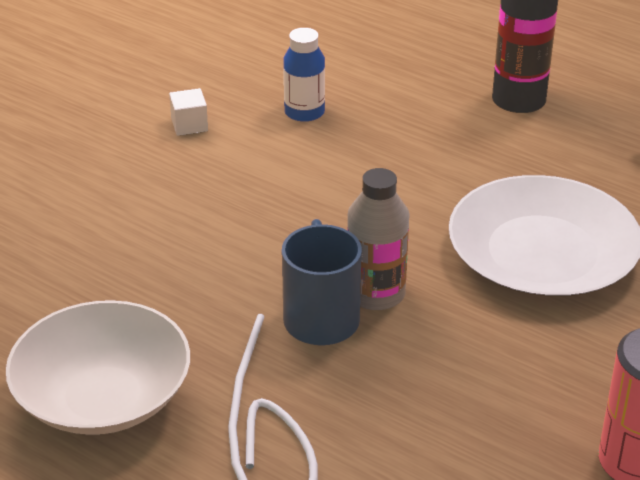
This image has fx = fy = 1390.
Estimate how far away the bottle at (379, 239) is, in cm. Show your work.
Actual size ≈ 4.4 cm
Opposite edges: (358, 239), (407, 239)
Apparent size = 407 − 358 = 49 px
Distance = focal length × actual size / apparent size = 1390 × 4.4 / 49 = 124.8 cm
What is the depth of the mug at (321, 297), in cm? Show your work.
Actual size ≈ 10.8 cm
Opposite edges: (321, 222), (321, 344)
Apparent size = 344 − 222 = 122 px
Distance = focal length × actual size / apparent size = 1390 × 10.8 / 122 = 123.0 cm
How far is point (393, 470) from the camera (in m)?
1.120
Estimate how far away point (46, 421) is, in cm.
110.9
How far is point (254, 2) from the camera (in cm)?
171.5
